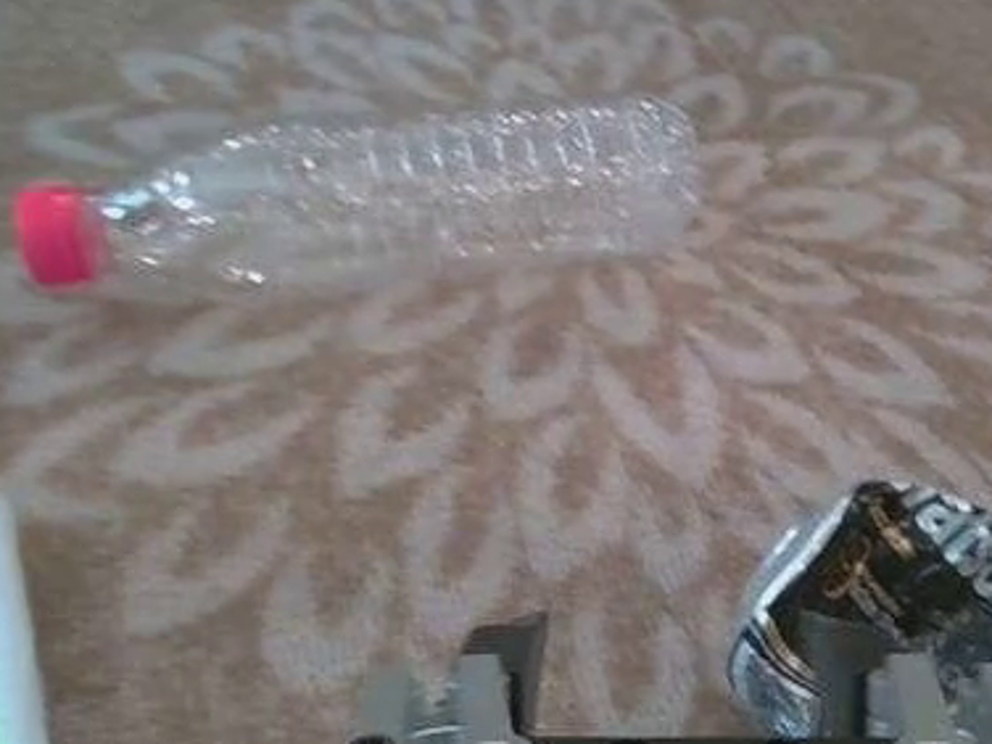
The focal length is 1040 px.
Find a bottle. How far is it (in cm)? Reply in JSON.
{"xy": [381, 196], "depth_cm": 36.2}
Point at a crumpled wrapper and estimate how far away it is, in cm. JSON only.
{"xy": [893, 576], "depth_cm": 25.9}
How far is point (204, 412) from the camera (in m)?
0.338
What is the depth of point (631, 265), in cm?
42.2
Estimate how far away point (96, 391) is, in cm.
33.7
